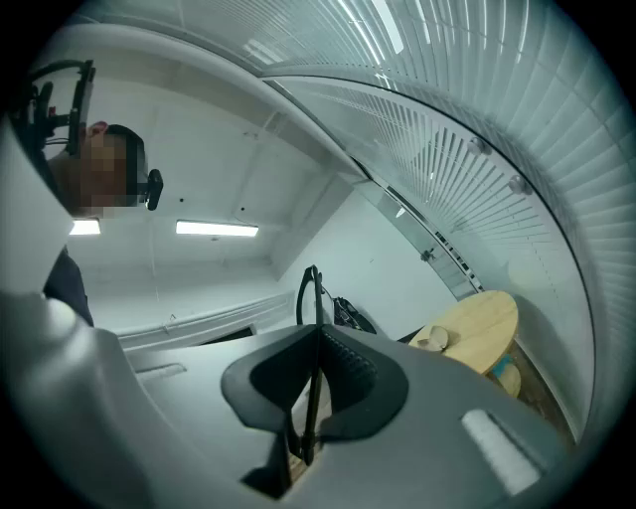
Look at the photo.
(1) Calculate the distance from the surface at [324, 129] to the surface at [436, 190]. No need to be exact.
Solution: 113 cm.
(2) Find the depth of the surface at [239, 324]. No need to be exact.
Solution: 271 cm.
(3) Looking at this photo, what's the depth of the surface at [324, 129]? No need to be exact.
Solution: 117 cm.
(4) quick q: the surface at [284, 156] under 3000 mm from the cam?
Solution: Yes.
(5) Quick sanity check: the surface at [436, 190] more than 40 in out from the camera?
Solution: No.
